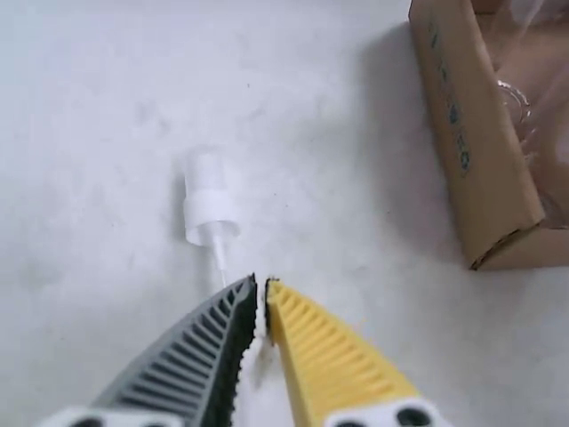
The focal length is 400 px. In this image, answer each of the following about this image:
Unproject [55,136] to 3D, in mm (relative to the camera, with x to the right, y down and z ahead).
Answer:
(-114, -39, 200)

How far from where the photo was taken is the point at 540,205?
0.124 m

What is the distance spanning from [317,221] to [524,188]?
0.266 ft

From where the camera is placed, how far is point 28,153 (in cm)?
19.6

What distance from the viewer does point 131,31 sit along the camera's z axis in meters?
0.228

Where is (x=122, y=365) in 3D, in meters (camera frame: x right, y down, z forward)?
(-0.063, 0.058, 0.156)

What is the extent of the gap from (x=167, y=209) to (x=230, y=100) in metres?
0.066

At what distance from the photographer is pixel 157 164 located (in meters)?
0.193

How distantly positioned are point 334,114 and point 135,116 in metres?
0.101

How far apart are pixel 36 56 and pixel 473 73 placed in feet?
0.733

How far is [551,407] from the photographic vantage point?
0.147 meters

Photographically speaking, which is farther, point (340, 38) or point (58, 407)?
point (340, 38)

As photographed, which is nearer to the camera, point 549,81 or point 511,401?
point 511,401

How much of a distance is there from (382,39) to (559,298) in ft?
0.506

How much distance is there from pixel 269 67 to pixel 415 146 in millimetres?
88

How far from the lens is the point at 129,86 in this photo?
212mm

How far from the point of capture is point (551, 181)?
180mm

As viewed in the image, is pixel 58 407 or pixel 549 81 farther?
pixel 549 81

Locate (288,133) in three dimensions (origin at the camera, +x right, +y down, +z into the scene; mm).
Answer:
(2, -40, 198)

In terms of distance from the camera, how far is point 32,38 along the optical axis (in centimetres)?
22.8

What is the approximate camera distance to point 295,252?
174 millimetres
